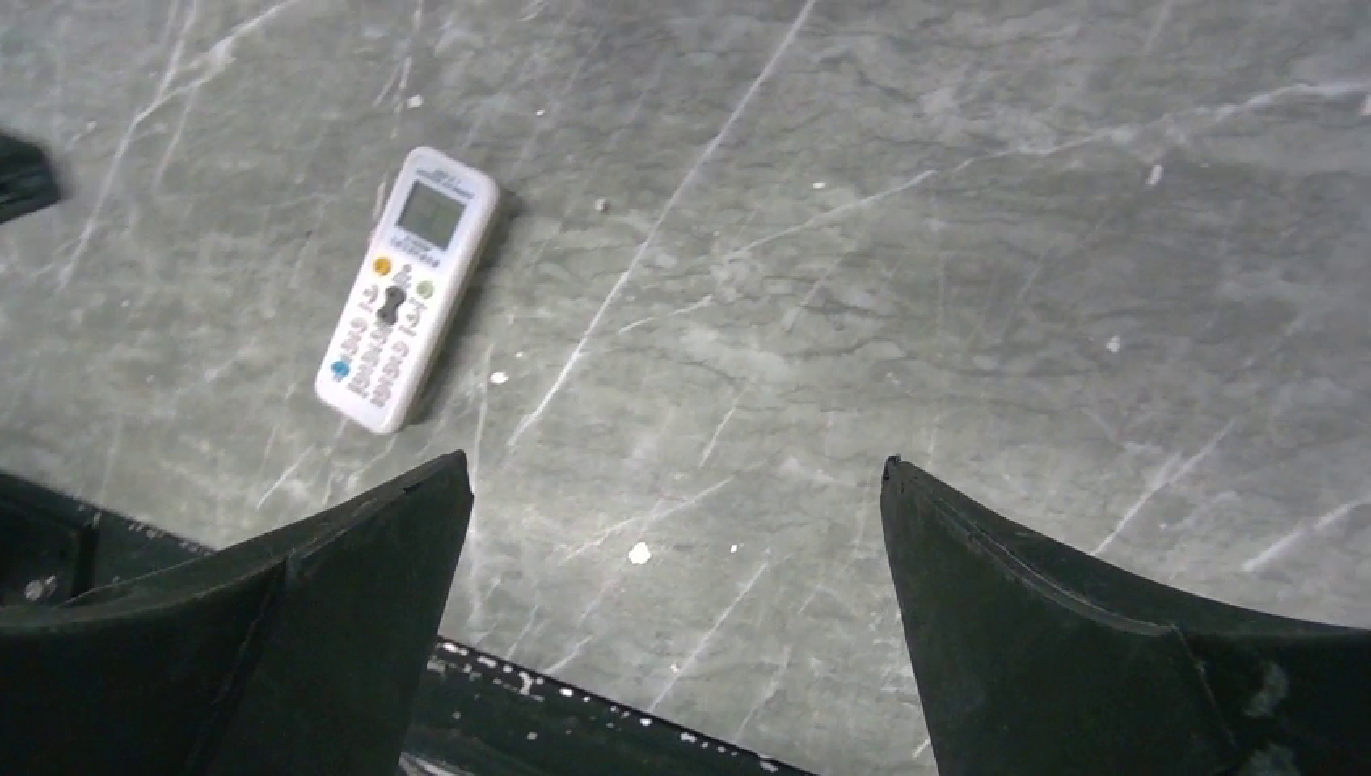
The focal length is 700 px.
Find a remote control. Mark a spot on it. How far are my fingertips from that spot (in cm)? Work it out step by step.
Where the fingertips would meet: pixel (670, 473), depth ~ 14.9 cm
Remote control: pixel (430, 233), depth ~ 31.7 cm
Forward = object depth - fingertip depth = 31.7 - 14.9 = 16.8 cm
Right of the fingertips ~ -11.5 cm
Down from the fingertips ~ -8.7 cm
Distance = sqrt(forward**2 + right**2 + down**2) = sqrt(16.8**2 + (-11.5)**2 + (-8.7)**2) = 22.1 cm
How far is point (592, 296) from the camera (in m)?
0.324
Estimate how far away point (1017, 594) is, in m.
0.084
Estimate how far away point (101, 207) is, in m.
0.389
